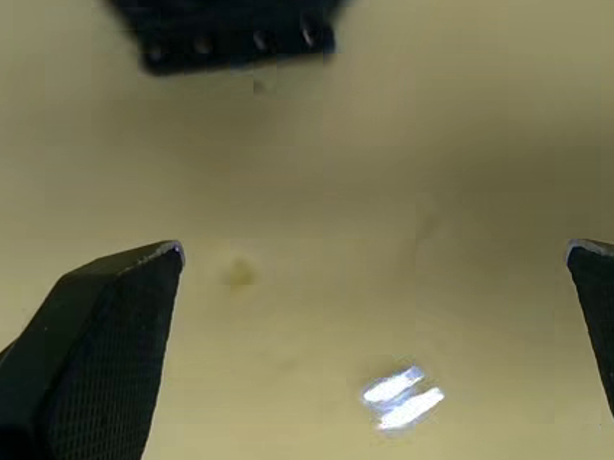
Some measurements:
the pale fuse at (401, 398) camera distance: 7.3 inches
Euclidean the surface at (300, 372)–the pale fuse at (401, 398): 1.3 inches
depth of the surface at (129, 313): 3.1 inches
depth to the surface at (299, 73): 7.5 inches
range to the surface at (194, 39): 7.3 inches
